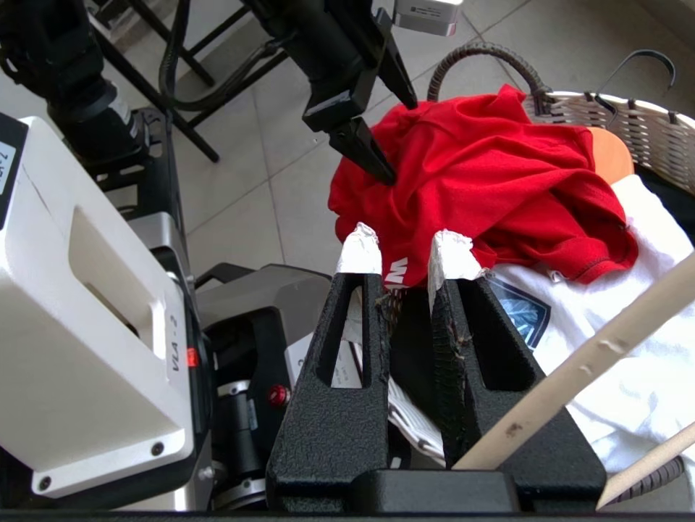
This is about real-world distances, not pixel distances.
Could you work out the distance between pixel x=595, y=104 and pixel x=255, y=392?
A string stretched from pixel x=595, y=104 to pixel x=255, y=392 would measure 52.8 cm.
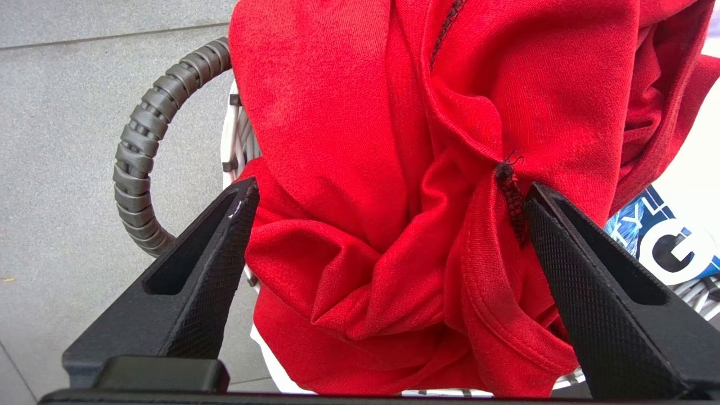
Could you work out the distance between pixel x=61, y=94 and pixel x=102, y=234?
A string stretched from pixel x=61, y=94 to pixel x=102, y=234 would measure 21.9 cm.
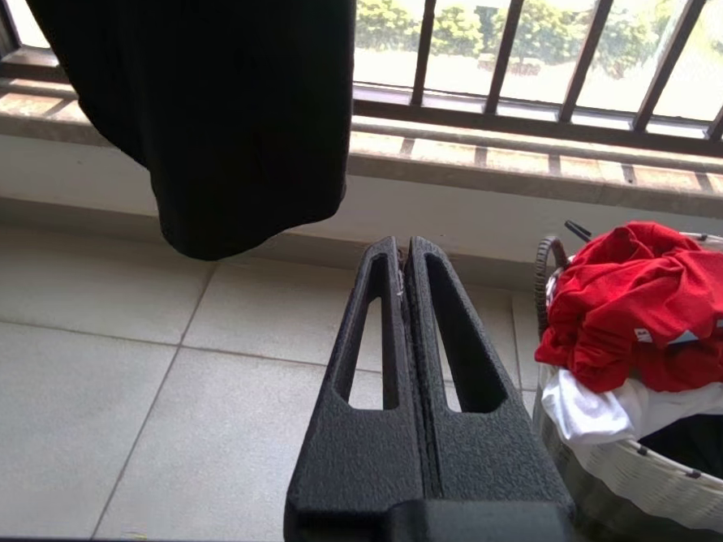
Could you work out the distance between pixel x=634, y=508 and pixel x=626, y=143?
A string stretched from pixel x=634, y=508 to pixel x=626, y=143 would measure 61.5 cm.
